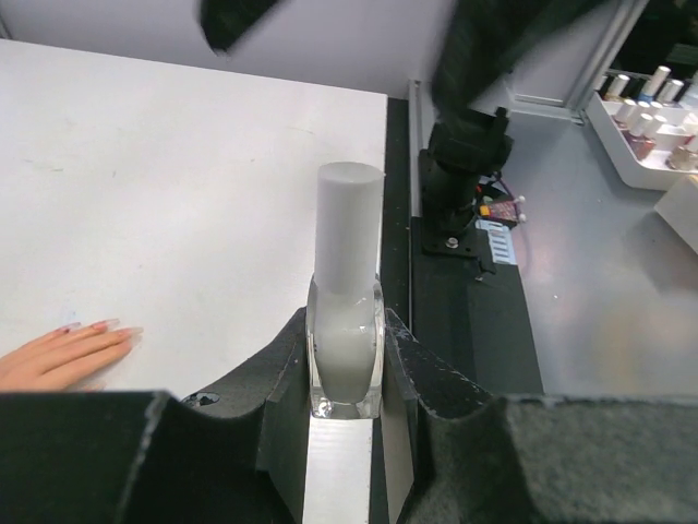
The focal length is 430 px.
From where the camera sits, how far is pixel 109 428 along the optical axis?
0.033 m

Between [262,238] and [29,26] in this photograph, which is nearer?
[262,238]

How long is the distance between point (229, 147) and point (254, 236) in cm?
17.0

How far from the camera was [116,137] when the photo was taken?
1.915ft

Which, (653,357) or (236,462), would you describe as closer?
(236,462)

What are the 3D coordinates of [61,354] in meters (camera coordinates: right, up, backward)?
(-0.249, -0.074, -0.364)

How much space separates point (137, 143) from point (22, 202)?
0.517 ft

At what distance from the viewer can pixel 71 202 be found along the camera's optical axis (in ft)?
1.650

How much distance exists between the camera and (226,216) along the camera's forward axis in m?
0.515

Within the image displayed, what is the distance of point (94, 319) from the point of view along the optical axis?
0.414 m

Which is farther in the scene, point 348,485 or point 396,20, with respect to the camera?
point 396,20

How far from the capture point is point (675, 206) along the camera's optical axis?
22.79 inches

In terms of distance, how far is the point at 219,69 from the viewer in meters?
0.764

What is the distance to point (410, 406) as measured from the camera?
2.87 inches

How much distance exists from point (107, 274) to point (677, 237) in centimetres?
72.0

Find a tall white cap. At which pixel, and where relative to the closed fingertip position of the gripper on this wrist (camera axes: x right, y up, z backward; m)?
(349, 224), offset (0.001, 0.027, 0.049)

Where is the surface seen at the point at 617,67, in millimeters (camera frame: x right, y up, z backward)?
(1485, 1120, -2353)

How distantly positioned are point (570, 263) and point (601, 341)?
0.109 metres
